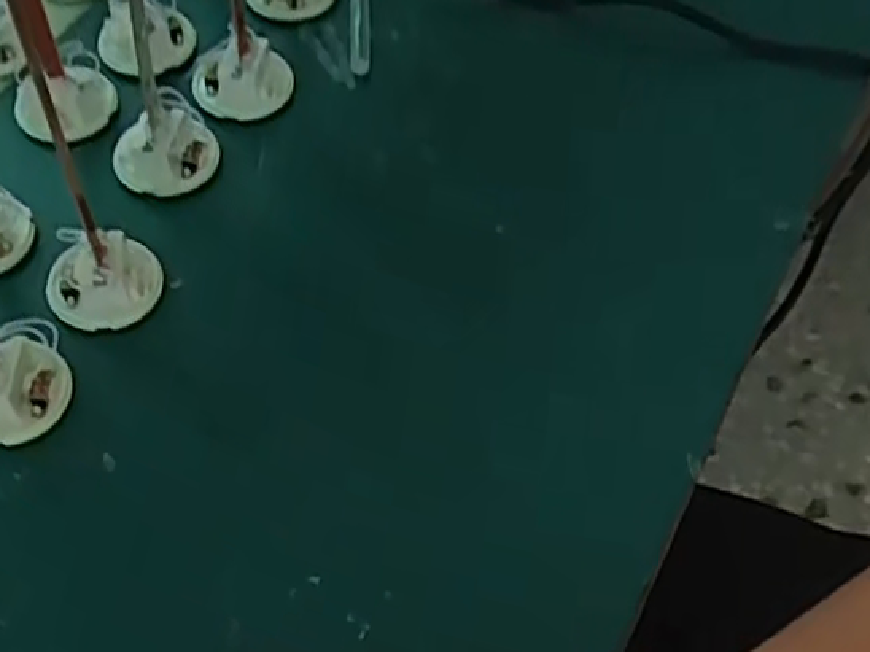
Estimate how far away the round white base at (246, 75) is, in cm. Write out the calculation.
Edge pixels: (205, 112), (276, 52)
Real span ≈ 3.6 cm
Apparent span = √((276 - 205)² + (112 - 52)²) = 93 px
Focal length ≈ 1010 px
Distance from the camera = focal length × real span / apparent span = 1010 × 3.6 / 93 = 39.1 cm
